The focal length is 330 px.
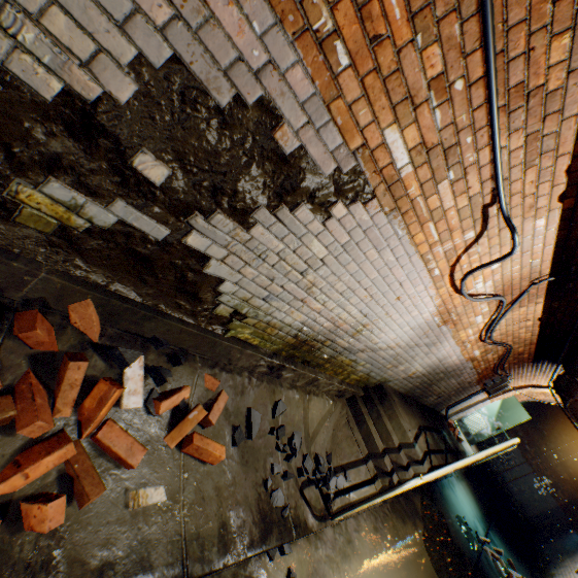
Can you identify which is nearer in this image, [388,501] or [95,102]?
[95,102]

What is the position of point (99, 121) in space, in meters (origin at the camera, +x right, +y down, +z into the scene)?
(-0.75, -0.67, 1.34)

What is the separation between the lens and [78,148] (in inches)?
54.8

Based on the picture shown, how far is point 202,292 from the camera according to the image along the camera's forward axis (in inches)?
90.6

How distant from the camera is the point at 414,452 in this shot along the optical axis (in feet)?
15.2

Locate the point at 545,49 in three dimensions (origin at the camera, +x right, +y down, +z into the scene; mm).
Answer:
(1234, -1147, 1517)

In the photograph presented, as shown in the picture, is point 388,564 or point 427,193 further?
point 388,564

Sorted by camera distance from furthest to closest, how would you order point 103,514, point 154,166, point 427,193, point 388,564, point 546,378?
point 546,378 > point 388,564 > point 427,193 > point 103,514 > point 154,166

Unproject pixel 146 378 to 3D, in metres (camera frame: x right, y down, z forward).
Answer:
(-0.95, 0.60, 2.27)

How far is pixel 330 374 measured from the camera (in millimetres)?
4289

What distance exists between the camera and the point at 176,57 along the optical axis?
4.07ft

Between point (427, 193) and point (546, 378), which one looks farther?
point (546, 378)

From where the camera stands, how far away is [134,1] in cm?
110

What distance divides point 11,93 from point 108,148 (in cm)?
33

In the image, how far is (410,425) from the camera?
17.3 ft

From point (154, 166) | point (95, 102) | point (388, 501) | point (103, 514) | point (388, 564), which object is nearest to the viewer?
point (95, 102)

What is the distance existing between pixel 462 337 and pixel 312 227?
3739 millimetres

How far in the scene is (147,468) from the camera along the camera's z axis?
2144 mm

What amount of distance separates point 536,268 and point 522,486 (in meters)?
16.9

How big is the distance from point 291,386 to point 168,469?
170 cm

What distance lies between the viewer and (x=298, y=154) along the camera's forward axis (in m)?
1.69

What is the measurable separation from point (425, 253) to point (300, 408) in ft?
7.34

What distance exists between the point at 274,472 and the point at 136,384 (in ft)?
5.58
